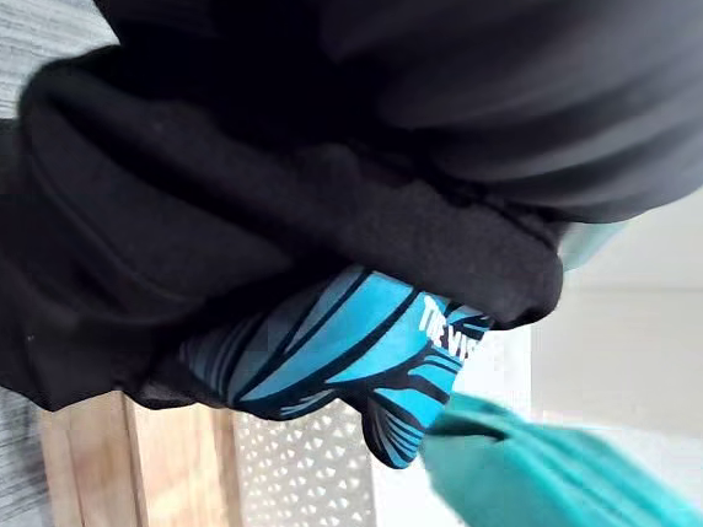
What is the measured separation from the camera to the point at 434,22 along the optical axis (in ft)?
0.15

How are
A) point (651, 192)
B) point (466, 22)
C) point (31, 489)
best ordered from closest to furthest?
point (466, 22) → point (651, 192) → point (31, 489)

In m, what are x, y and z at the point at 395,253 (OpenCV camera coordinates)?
(0.007, -0.002, 0.062)

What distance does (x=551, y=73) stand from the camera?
4.5cm

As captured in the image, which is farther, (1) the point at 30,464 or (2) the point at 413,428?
(1) the point at 30,464

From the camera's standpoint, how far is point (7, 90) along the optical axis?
50.5 cm

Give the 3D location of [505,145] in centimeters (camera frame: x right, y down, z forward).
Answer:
(2.4, -1.8, 5.7)

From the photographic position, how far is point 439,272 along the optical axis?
64mm

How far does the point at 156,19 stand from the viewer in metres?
0.07

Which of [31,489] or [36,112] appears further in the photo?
[31,489]

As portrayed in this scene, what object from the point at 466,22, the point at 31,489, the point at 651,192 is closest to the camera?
the point at 466,22

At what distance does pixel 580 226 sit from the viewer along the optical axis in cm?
7.5

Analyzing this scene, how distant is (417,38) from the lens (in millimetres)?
48

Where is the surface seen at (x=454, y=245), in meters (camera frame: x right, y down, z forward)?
(0.018, -0.003, 0.064)

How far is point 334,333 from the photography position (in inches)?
2.45

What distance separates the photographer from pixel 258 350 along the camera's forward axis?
0.07 meters

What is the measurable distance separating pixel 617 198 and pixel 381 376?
0.05 metres

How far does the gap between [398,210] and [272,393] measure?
0.04 metres

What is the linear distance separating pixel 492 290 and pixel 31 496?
2.430 feet

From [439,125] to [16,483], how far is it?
2.427 ft

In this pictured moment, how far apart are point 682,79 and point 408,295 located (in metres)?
0.05

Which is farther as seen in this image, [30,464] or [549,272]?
[30,464]

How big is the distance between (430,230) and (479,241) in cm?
1.0
